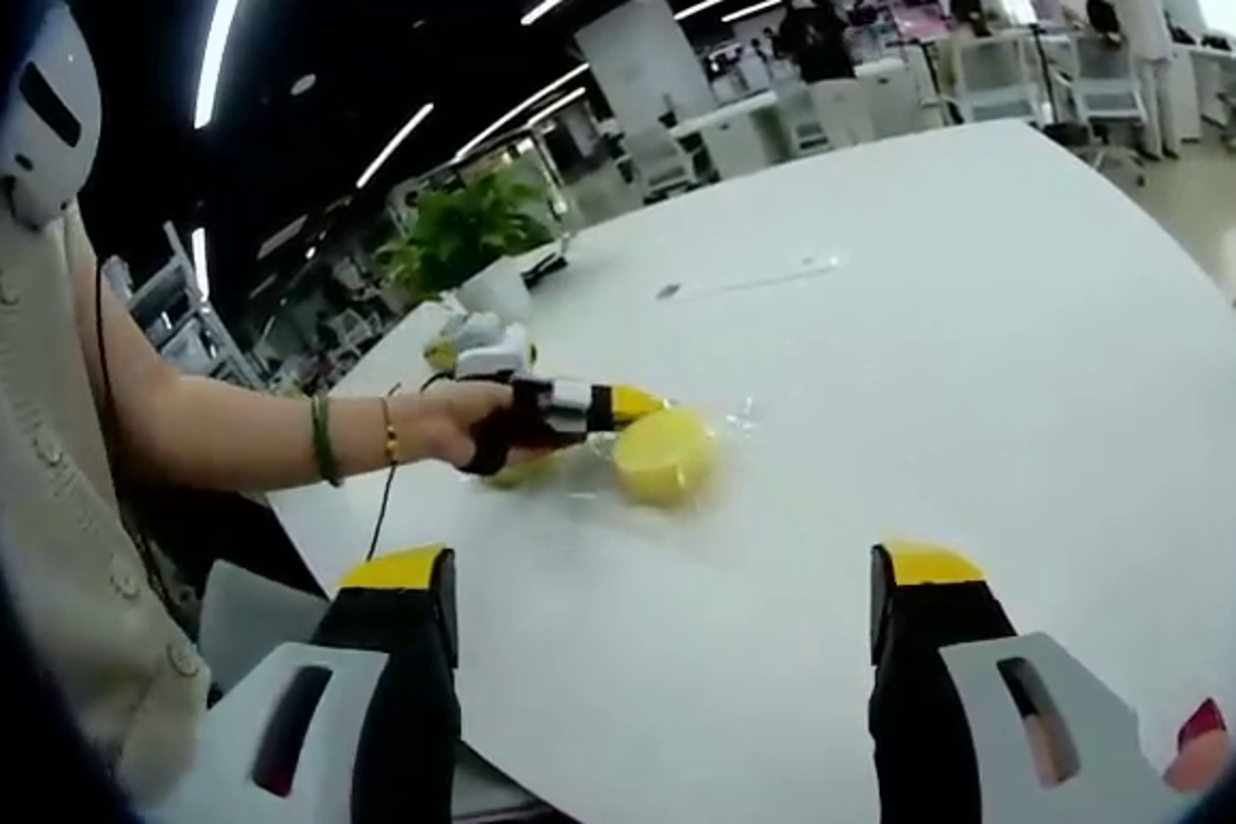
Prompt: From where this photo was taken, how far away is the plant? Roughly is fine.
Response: about 834 mm

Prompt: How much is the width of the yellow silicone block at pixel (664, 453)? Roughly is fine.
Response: about 76 mm

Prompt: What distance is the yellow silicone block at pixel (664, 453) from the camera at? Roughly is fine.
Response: about 324 mm

